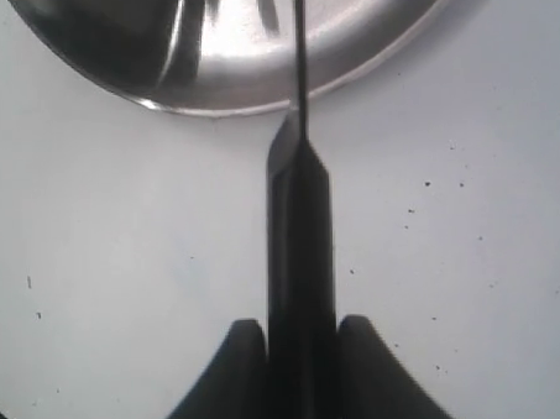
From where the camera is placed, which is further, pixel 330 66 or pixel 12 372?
pixel 12 372

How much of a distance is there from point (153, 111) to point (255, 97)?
2.23 inches

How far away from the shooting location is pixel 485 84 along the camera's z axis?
23.8cm

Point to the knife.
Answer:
(302, 251)

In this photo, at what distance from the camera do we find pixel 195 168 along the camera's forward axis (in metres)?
0.292

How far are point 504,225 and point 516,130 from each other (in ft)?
0.125

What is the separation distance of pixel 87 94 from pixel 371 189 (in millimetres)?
151

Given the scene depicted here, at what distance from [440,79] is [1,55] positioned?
224mm

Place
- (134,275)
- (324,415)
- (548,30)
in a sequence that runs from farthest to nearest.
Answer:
(134,275) > (548,30) > (324,415)

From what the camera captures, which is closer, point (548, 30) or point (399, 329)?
point (548, 30)

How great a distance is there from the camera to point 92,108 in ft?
1.008

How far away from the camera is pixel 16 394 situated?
362mm

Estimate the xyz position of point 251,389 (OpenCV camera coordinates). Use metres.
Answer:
(-0.004, 0.027, 0.092)

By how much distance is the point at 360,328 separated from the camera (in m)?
0.112

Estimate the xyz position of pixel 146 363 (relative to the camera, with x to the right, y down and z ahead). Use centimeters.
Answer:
(-7.0, 8.2, 32.3)

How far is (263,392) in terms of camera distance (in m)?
0.101

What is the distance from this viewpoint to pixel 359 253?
26.9 cm

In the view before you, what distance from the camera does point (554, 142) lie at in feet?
0.763
